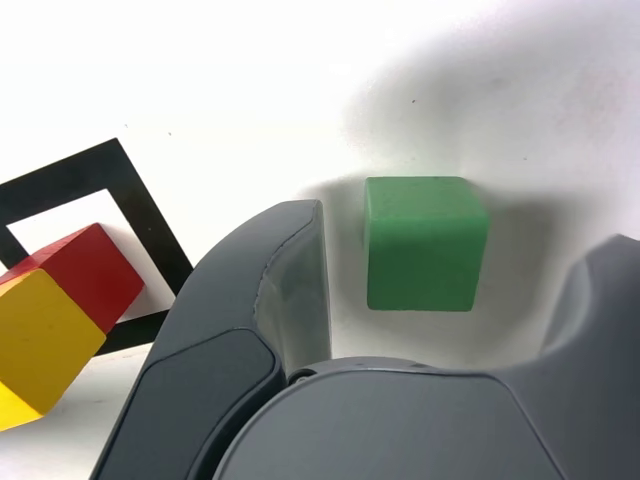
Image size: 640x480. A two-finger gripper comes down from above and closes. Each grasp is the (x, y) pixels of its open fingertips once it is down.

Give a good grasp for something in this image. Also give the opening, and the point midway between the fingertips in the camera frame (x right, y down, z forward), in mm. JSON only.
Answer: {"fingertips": [[342, 209], [491, 209]], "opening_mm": 59, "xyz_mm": [40, -12, 158]}

